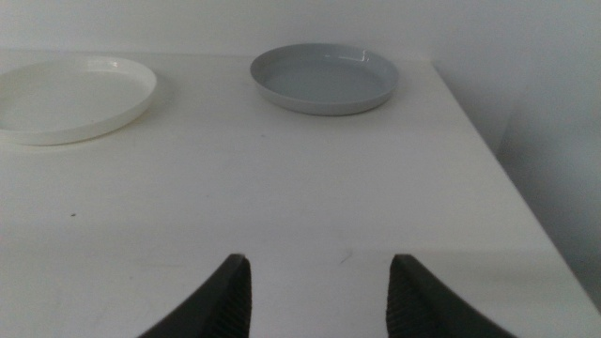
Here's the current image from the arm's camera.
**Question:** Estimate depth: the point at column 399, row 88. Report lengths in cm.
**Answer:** 54.5 centimeters or so.

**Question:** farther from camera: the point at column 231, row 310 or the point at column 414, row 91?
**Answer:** The point at column 414, row 91, it's more distant.

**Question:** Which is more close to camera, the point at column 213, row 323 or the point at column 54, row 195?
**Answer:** Should be the point at column 213, row 323.

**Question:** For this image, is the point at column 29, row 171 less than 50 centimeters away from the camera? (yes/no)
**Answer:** Yes

